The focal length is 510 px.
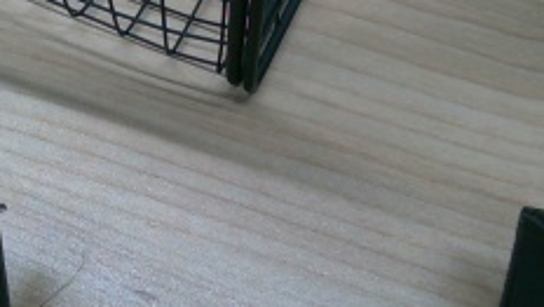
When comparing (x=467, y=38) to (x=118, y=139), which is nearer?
(x=118, y=139)

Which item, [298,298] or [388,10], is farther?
[388,10]

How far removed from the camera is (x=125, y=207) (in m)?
0.10

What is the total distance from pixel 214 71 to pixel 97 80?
0.03 m

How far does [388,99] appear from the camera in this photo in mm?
123

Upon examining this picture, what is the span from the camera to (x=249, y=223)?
10.4 centimetres

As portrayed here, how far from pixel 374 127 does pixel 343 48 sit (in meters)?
0.02

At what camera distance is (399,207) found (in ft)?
0.36

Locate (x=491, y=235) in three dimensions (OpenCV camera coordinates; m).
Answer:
(0.044, 0.017, 0.108)

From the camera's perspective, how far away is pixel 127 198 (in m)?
0.10

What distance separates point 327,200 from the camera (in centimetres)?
10.8

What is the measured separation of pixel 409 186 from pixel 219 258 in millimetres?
44

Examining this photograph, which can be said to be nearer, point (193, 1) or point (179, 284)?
point (179, 284)

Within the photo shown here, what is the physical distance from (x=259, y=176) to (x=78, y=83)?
48 millimetres

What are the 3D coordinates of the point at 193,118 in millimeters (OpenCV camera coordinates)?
(-18, -8, 115)

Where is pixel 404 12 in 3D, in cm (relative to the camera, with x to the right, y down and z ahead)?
(3.3, -3.5, 13.8)

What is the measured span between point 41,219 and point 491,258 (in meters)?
0.09

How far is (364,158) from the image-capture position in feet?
0.38

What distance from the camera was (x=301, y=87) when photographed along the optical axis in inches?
4.82

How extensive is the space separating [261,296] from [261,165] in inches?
1.13

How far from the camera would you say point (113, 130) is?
111 mm
